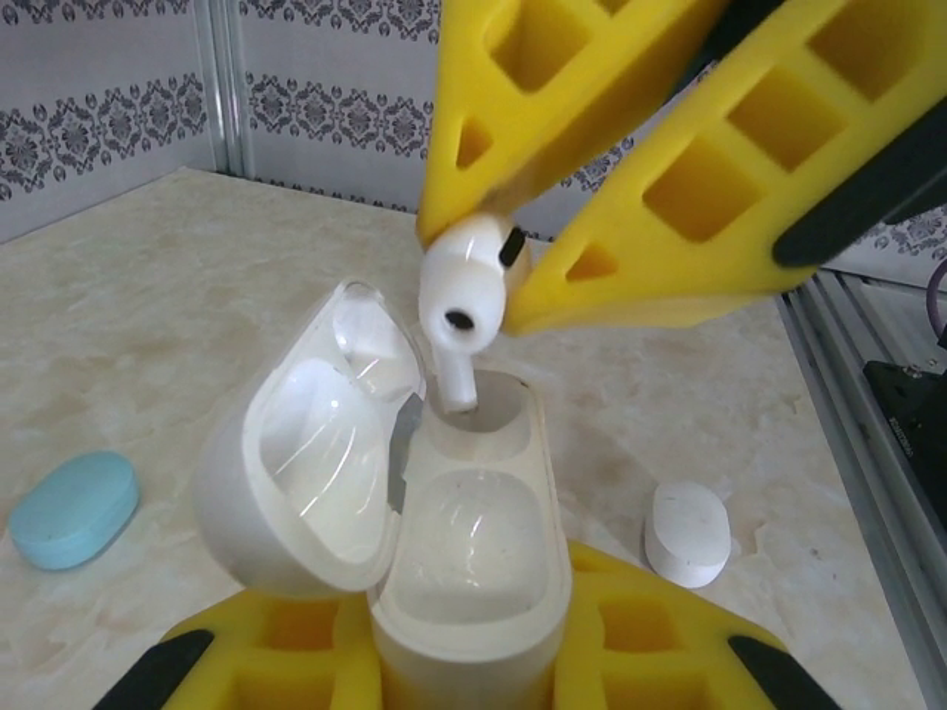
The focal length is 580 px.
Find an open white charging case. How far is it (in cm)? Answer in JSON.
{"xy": [474, 548], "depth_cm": 6.7}
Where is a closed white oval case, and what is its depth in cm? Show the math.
Position in the image: (688, 530)
Edge pixels: (644, 534), (730, 534)
Span in the image = 730 - 644 = 86 px
Real span ≈ 4.3 cm
Distance from the camera = focal length * real span / span in the image = 580 * 4.3 / 86 = 29.0 cm
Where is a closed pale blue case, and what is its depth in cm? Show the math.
Position in the image: (74, 508)
Edge pixels: (46, 476), (110, 545)
Span in the image = sqrt((110 - 46)^2 + (545 - 476)^2) = 94 px
Real span ≈ 4.7 cm
Distance from the camera = focal length * real span / span in the image = 580 * 4.7 / 94 = 29.0 cm
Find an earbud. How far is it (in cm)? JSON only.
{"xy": [466, 296], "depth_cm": 7.3}
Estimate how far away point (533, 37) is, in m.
0.08
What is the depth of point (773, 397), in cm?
44.9
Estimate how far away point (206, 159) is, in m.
0.76
